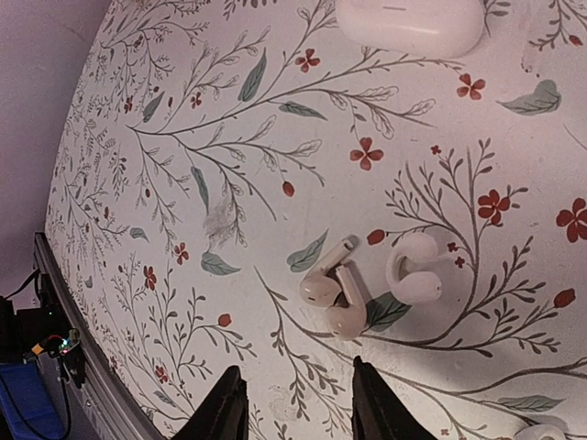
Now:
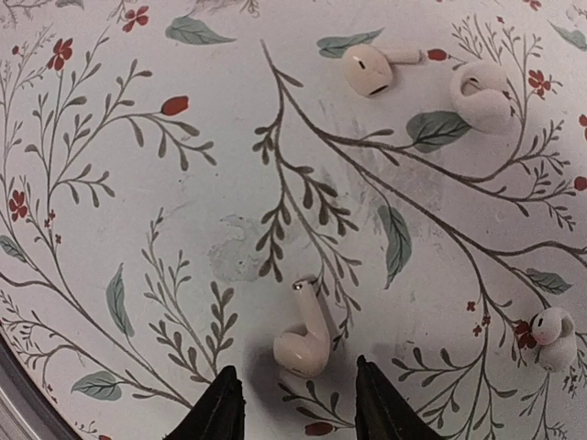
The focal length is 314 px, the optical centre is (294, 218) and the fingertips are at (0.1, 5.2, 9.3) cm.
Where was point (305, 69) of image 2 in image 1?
[285, 284]
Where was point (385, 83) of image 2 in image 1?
[336, 295]
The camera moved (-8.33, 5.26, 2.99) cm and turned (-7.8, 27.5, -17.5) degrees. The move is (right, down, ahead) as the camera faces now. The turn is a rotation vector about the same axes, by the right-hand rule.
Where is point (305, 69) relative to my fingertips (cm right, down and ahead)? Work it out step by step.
Same point in image 1: (285, 284)
Lens distortion: significant, but it mostly cancels in the depth
Corrected for the turn = (285, 284) rotated by (7.8, -27.5, 17.5) degrees = (106, 215)
Shift in x = 106 - 305 = -199 px
Pixels from centre = 106 - 294 = -188 px
Depth = (focal length * move right - pixels from centre * move ahead) / shift = (314 * (-8.33) - (-188) * 2.99) / (-199) = (-2615.62 - (-562.12)) / (-199) = -2053.5 / (-199) = 10.3 cm
Right of the camera ~ 0.4 cm
Down from the camera ~ -5.3 cm
Offset = (right, down, depth) - fingertips = (0.4, -5.3, 10.3) - (0.1, 5.2, 9.3) = (0.3, -10.5, 1.0) cm
Between the fingers? no
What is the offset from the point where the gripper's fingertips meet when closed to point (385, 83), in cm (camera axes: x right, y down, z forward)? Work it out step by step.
Same point in image 1: (336, 295)
Lens distortion: significant, but it mostly cancels in the depth
Corrected for the turn = (336, 295) rotated by (7.8, -27.5, 17.5) degrees = (163, 240)
Shift in x = 163 - 385 = -222 px
Pixels from centre = 163 - 294 = -131 px
Depth = (focal length * move right - pixels from centre * move ahead) / shift = (314 * (-8.33) - (-131) * 2.99) / (-222) = (-2615.62 - (-391.69)) / (-222) = -2223.93 / (-222) = 10.0 cm
Right of the camera ~ 3.2 cm
Down from the camera ~ -4.7 cm
Offset = (right, down, depth) - fingertips = (3.2, -4.7, 10.0) - (0.1, 5.2, 9.3) = (3.1, -9.9, 0.7) cm
Between the fingers? no
